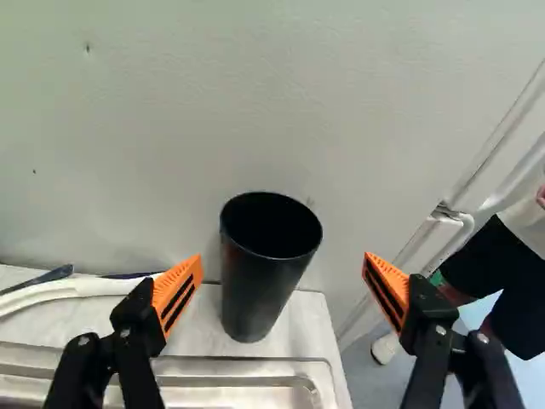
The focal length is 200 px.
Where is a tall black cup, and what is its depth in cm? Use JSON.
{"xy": [271, 233], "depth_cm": 23.2}
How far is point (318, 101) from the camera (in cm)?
17.1
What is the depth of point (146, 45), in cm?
14.3
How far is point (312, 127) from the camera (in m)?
0.183
